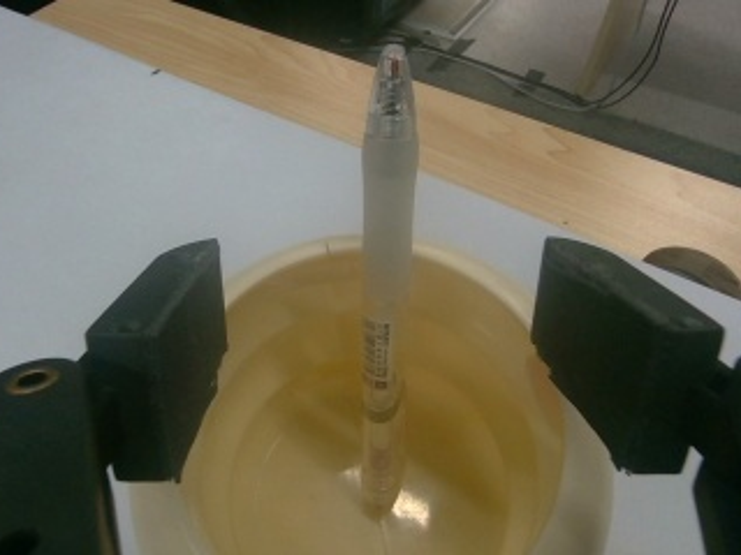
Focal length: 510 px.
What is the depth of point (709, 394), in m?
0.070
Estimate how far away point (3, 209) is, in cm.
27.7
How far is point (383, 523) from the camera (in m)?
0.176
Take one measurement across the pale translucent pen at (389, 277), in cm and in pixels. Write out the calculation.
Physical span: about 1.0 cm
Edge pixels: (364, 277), (408, 277)
Apparent span = 408 - 364 = 44 px
